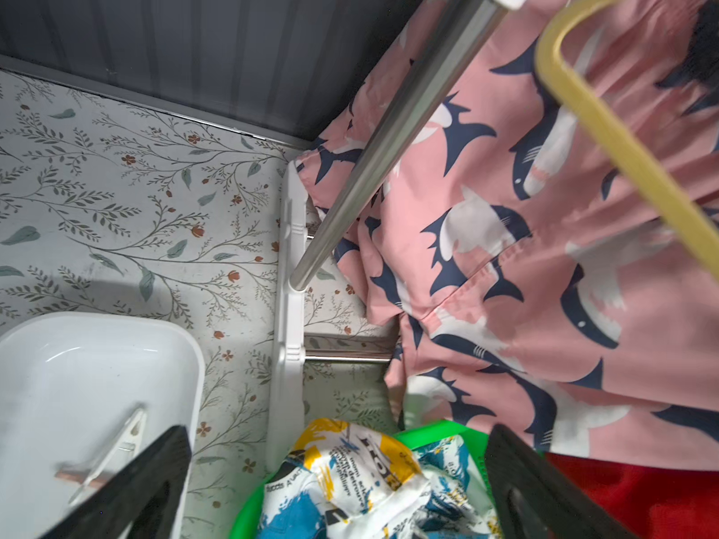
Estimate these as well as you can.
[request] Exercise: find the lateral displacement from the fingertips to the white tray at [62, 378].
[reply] Left by 26.5cm
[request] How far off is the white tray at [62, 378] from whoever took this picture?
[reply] 29.2cm
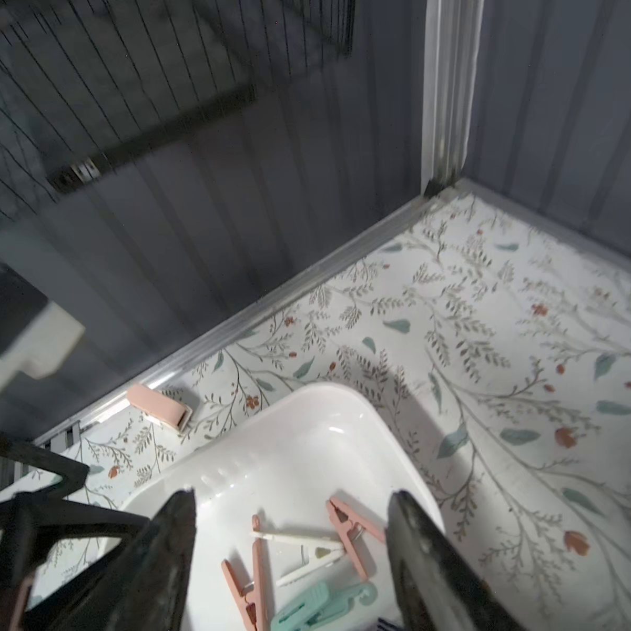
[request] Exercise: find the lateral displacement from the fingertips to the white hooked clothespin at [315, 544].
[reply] Right by 1.6cm
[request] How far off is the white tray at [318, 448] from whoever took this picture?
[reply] 33.1cm
